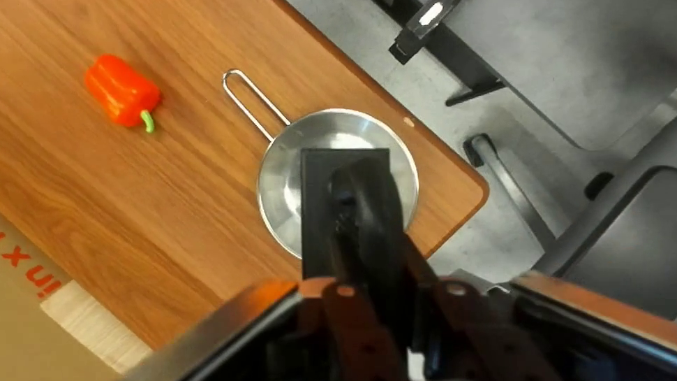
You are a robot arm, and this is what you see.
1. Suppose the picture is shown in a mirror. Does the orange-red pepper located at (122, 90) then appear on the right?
Yes
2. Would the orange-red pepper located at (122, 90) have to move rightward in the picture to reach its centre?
Yes
